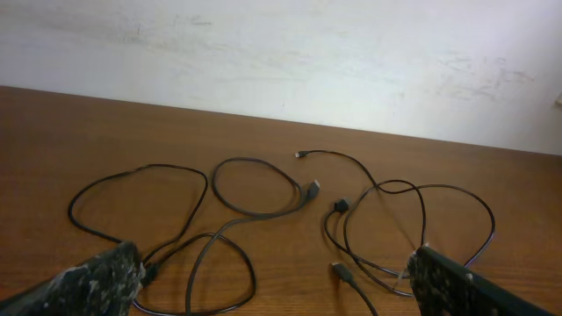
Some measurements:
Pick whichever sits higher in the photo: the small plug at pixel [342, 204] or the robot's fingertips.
the small plug at pixel [342, 204]
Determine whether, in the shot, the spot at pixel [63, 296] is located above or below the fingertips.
below
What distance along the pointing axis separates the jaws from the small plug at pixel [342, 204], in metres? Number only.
0.264
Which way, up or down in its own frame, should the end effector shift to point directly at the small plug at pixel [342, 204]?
down
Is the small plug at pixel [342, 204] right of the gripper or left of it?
right
